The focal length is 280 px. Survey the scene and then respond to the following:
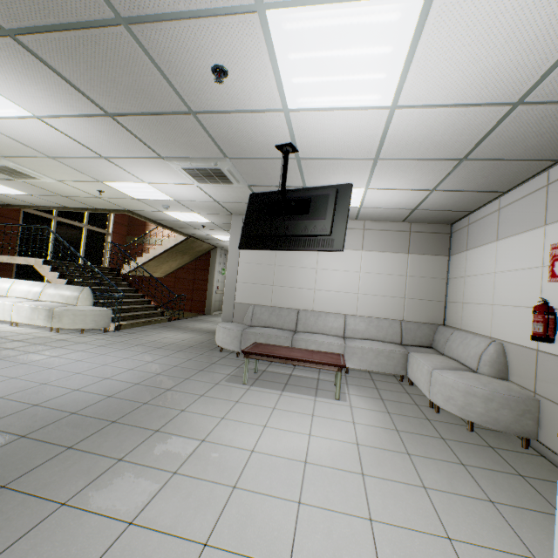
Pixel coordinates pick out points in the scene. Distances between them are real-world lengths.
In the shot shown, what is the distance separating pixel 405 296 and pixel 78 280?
29.7 ft

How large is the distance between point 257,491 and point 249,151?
362cm

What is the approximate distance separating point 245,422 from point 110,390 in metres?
1.92

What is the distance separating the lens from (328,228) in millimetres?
3271

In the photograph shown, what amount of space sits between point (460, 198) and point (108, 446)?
567 cm

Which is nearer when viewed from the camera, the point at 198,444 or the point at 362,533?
the point at 362,533

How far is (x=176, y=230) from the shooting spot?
9.95 metres

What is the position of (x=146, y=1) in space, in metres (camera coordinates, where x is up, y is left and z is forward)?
(1.78, 0.85, 1.79)

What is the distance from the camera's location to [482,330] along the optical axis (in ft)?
14.9

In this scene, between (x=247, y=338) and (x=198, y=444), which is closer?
(x=198, y=444)

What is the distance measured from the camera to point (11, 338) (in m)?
5.73

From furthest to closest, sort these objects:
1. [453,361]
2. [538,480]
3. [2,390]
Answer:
[453,361], [2,390], [538,480]

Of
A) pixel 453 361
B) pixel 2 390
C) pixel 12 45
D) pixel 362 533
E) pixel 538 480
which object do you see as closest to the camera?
pixel 362 533

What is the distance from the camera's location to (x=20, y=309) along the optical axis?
6742 mm

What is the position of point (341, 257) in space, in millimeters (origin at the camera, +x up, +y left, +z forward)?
(497, -1451, 6496)

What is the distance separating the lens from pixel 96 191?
613 centimetres

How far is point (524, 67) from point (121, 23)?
290 cm

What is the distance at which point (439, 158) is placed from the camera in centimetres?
336

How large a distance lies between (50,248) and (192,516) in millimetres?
12451

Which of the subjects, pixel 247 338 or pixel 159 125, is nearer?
pixel 159 125

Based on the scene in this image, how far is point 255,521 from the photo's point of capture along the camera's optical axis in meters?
1.84

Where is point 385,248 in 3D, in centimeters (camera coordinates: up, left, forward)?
(68, -242, 632)

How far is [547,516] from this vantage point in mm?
2139
